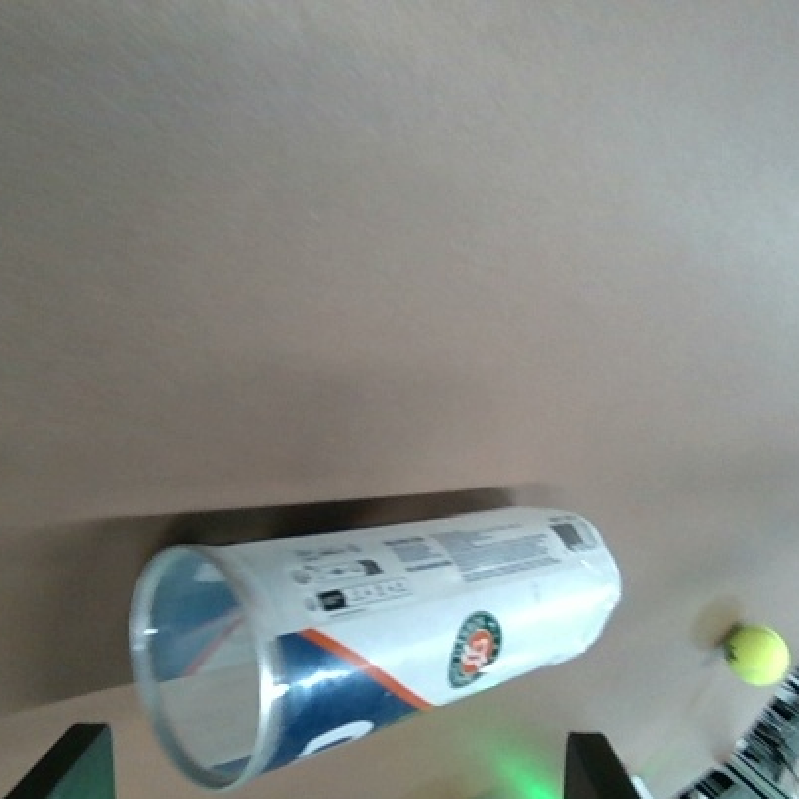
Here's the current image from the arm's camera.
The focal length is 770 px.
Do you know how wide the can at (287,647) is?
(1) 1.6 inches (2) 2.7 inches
(2) 2.7 inches
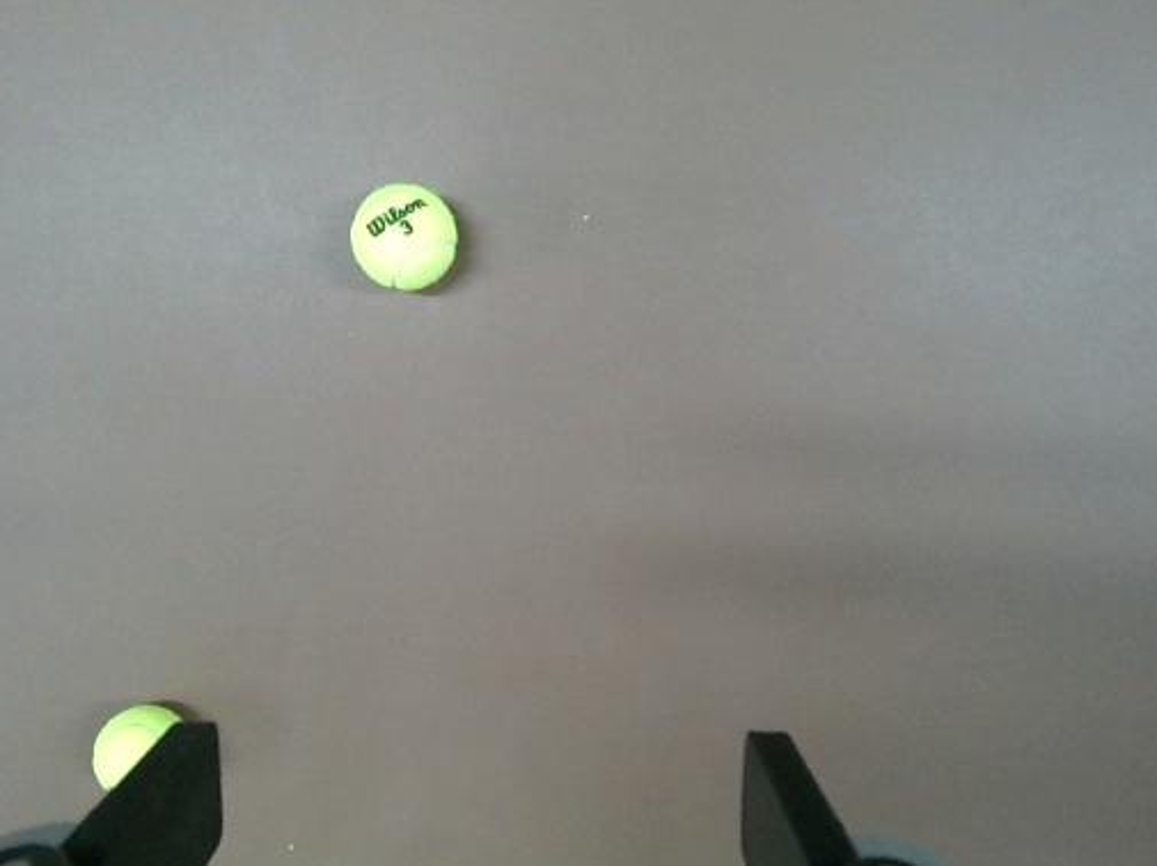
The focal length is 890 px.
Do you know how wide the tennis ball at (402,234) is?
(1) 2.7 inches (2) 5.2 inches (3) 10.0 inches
(1) 2.7 inches
